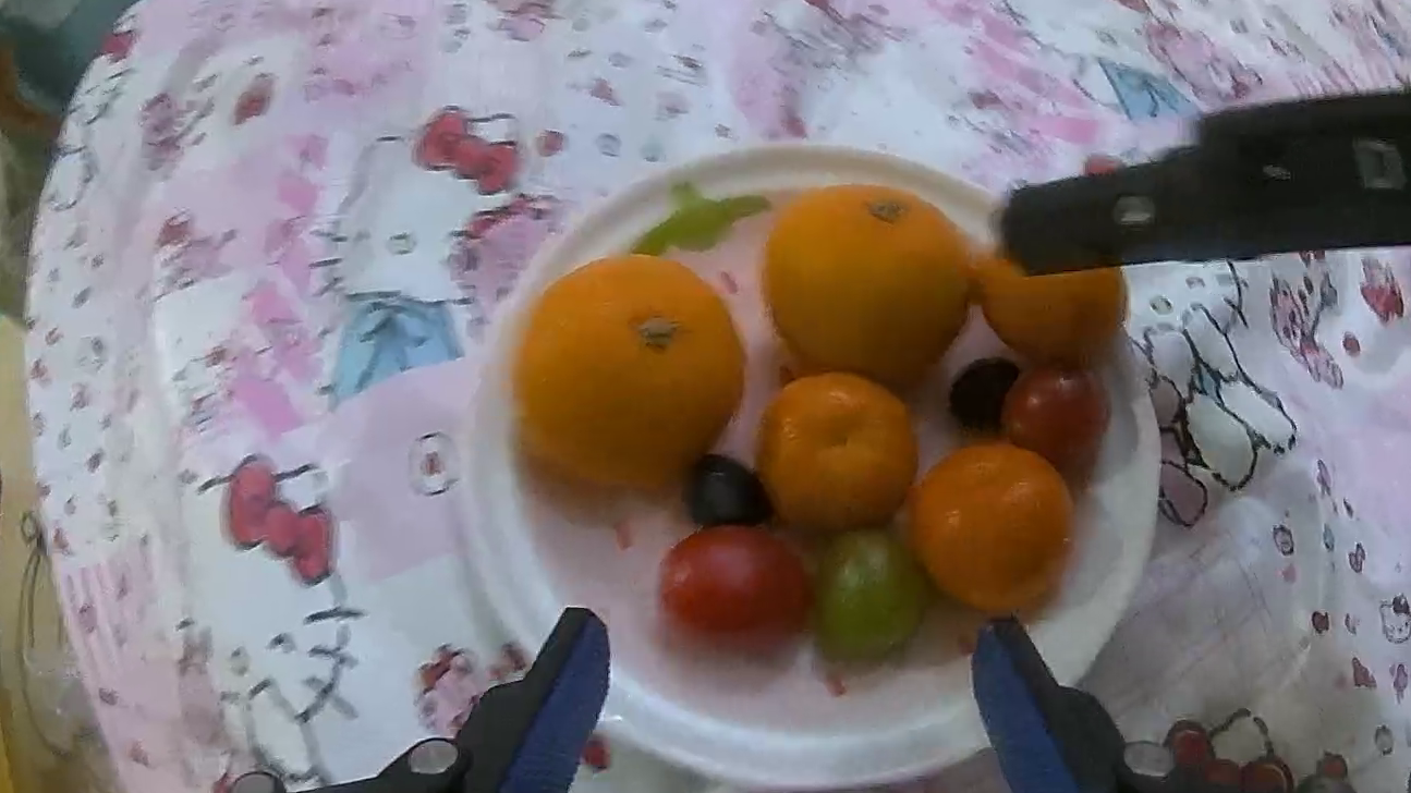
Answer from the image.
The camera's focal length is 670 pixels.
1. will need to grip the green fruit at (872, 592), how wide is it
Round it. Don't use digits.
one inch
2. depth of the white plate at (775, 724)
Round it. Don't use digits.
six inches
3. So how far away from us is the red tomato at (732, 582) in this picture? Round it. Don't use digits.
six inches
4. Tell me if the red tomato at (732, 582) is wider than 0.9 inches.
yes
